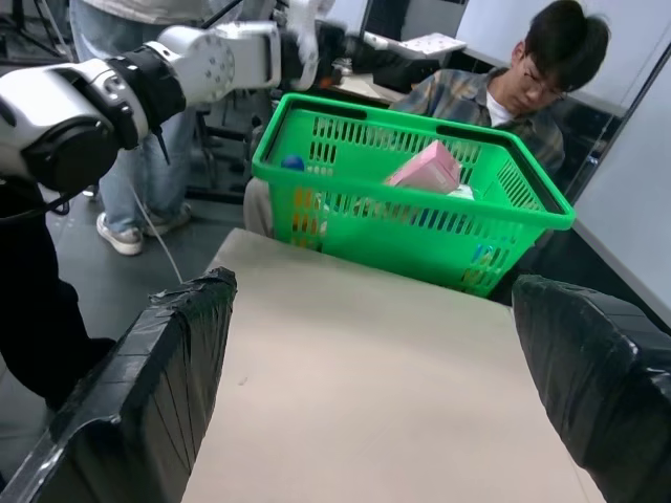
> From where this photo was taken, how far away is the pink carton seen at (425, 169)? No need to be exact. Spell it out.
Five hundred thirty-eight millimetres.
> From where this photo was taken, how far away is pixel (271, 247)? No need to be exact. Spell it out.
Five hundred thirty-five millimetres.
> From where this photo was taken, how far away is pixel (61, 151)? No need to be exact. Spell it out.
Two hundred sixty-four millimetres.
